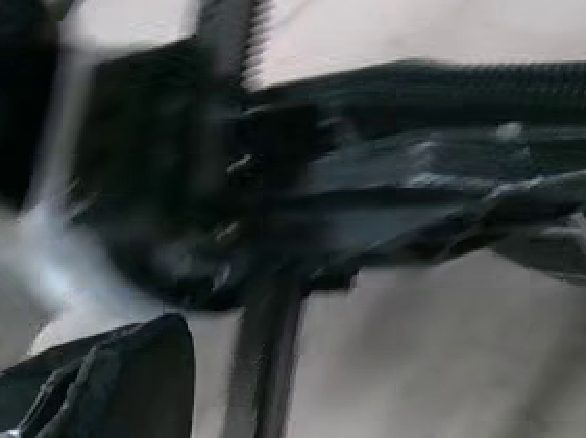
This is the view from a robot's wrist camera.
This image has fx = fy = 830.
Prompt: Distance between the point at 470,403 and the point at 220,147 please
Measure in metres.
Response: The distance is about 0.119 m.

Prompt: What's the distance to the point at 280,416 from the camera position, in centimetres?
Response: It's about 16.0 cm away.

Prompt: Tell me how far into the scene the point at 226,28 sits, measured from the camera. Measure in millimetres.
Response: Estimated at 147 mm.

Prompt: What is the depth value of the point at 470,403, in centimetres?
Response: 22.2 cm or so.

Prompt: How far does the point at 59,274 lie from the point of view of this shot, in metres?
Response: It's about 0.155 m away.

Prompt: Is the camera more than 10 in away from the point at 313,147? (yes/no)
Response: no

